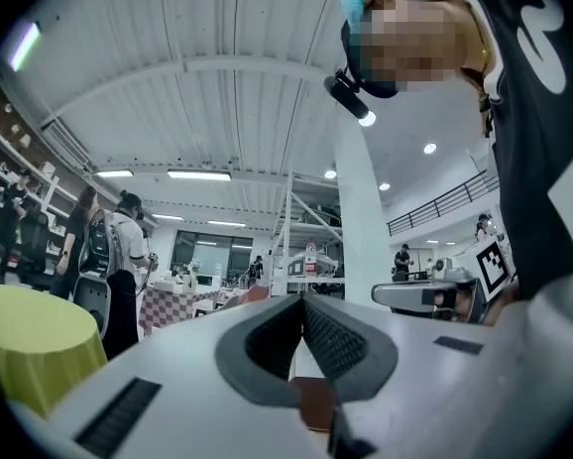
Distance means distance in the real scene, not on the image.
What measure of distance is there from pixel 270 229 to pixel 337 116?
4161 millimetres

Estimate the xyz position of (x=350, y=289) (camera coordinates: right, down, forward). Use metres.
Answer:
(0.448, 0.436, 0.972)

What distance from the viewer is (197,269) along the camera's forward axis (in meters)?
1.558

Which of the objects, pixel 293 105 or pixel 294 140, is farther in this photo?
pixel 294 140

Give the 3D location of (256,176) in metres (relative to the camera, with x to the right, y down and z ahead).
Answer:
(-0.591, -1.007, 2.764)

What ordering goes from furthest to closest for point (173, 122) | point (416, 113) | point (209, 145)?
point (416, 113)
point (209, 145)
point (173, 122)

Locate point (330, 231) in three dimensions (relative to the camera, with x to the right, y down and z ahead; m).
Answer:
(0.361, 0.018, 1.192)

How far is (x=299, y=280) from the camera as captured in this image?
1057 mm

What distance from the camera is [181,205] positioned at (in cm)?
429.1

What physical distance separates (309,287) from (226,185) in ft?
13.723

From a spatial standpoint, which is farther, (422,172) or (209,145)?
(422,172)

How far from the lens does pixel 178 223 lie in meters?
4.736

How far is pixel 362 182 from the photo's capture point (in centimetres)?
107.4

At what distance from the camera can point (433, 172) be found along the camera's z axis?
15.132 feet

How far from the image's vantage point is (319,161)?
7.855ft

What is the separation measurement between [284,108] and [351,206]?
151.5 centimetres

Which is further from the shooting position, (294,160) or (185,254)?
(185,254)

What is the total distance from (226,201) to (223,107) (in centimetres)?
276.9

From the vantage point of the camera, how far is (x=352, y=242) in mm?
1022

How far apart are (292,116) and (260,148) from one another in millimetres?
771

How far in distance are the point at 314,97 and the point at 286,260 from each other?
1810 mm

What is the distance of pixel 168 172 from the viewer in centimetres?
218.8

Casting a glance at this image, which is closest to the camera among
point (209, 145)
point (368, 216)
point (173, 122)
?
point (368, 216)
